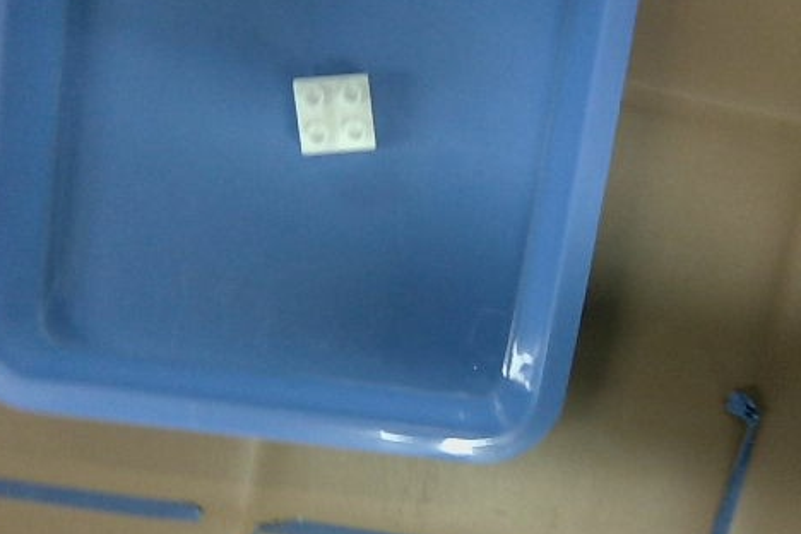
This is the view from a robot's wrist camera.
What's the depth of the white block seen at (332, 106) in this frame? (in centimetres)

roughly 34.1 centimetres

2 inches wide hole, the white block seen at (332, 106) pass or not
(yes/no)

yes

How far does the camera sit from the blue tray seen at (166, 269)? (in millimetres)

roughly 364 millimetres

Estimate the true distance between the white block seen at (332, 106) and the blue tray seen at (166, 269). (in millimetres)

roughly 108 millimetres

